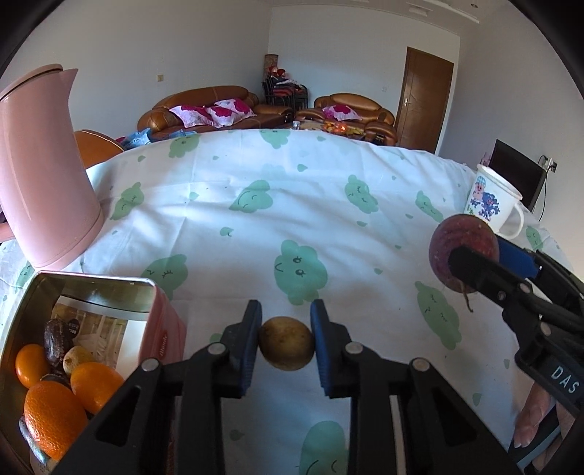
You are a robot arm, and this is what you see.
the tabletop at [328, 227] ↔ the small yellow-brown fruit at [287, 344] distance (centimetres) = 15.8
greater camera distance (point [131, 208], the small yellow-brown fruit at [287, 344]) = point [131, 208]
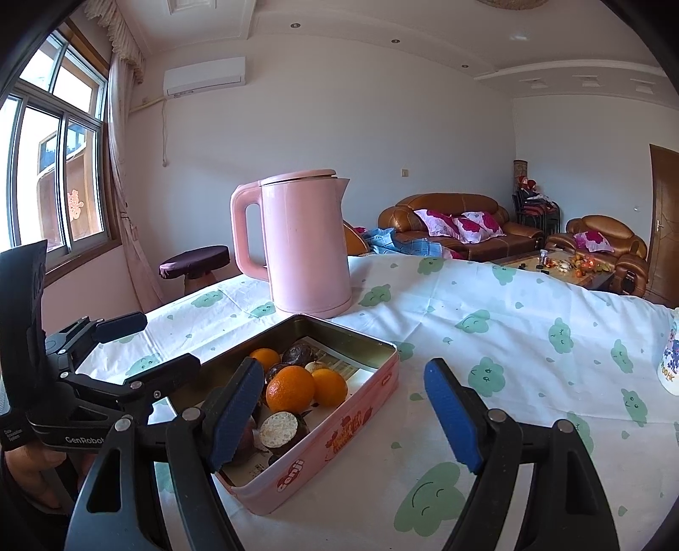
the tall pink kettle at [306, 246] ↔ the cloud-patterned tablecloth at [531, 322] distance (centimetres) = 36.2
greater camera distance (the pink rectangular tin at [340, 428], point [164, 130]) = point [164, 130]
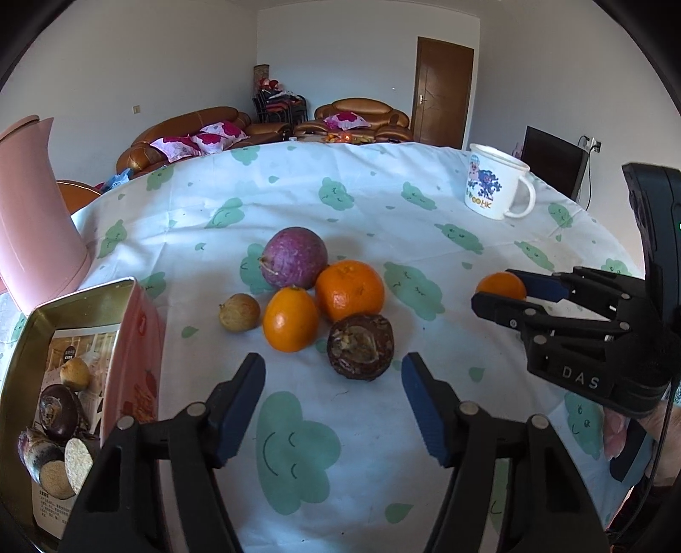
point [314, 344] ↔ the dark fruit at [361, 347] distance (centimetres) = 4.0
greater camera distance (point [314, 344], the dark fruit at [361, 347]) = point [314, 344]
